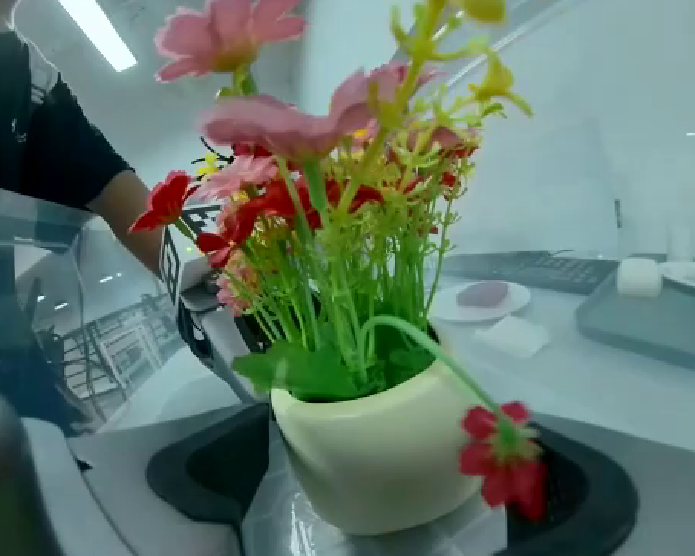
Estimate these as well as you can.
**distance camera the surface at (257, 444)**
0.070 m

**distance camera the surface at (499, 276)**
0.360 m

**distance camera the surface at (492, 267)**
0.411 m

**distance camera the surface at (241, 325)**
0.159 m

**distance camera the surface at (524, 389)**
0.132 m

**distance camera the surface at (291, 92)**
2.162 m

